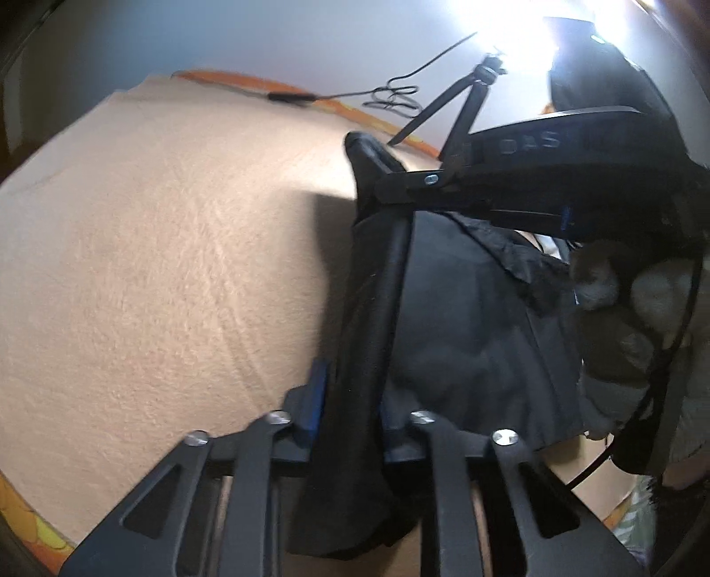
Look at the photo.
farther object (point <173, 456> | point <138, 327>) - Point <138, 327>
depth gap point <261, 182> vs point <268, 434> - 12.0 cm
which nearer point <479, 459> or point <147, 270> - Point <479, 459>
3D distance between point <268, 434> and point <173, 456> - 3.2 cm
point <300, 198> camera distance - 19.8 cm
point-to-point distance point <261, 182>–point <479, 459> - 21.7 cm
